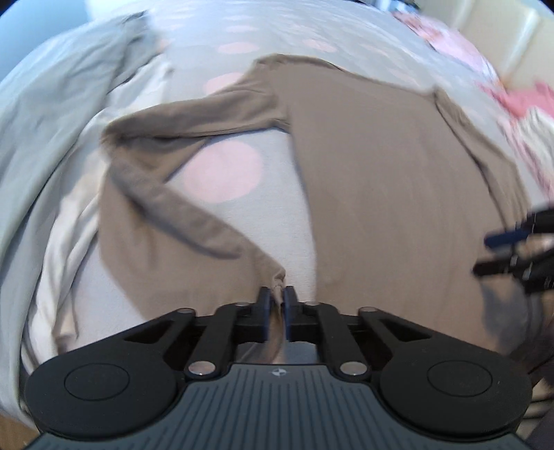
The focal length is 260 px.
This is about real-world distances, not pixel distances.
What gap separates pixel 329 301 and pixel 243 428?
136 millimetres

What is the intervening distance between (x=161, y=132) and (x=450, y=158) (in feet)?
1.12

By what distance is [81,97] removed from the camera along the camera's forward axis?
177 mm

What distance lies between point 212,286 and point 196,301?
0.049 ft

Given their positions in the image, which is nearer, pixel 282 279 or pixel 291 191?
pixel 282 279

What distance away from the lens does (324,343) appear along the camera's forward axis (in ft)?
0.24

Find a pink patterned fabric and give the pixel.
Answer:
[512,104]

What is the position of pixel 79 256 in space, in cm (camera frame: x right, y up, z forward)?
(-14.9, -1.9, 15.1)

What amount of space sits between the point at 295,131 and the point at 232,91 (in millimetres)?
83

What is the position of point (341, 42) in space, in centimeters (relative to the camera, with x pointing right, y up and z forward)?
(14.6, 43.8, 46.9)

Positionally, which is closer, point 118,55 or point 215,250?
point 215,250

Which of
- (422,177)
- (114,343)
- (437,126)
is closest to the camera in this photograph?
(114,343)

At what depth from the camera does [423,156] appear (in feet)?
0.88

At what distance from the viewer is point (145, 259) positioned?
0.529 ft

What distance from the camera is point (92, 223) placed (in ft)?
0.54

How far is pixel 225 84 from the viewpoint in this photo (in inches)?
11.28

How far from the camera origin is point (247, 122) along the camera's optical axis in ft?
0.79

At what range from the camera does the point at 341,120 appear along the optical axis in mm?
273
